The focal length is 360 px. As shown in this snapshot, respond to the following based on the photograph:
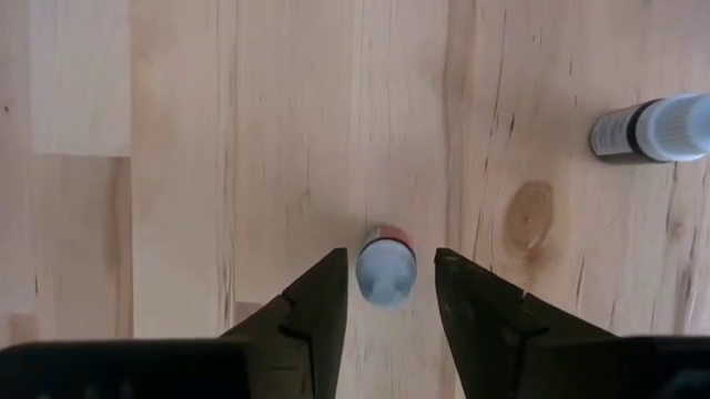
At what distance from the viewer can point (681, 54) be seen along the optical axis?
0.122m

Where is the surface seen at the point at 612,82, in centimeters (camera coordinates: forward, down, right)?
(12.4, -4.1, 8.8)

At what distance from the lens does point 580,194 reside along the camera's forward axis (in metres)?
0.128

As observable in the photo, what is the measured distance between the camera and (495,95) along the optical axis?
5.07 inches

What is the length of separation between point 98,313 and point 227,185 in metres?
0.080

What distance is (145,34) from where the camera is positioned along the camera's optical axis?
0.461 feet

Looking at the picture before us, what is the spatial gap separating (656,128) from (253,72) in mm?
131

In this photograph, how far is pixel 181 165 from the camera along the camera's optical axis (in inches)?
5.61

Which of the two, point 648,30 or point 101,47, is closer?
point 648,30

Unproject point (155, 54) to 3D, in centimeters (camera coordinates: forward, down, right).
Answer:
(14.1, -5.8, -8.1)

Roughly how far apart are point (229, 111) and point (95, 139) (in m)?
0.058

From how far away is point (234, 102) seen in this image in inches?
5.46

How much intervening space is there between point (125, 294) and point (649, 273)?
20.3 cm

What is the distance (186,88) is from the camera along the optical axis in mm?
140

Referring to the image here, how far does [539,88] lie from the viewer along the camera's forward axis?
0.417 ft
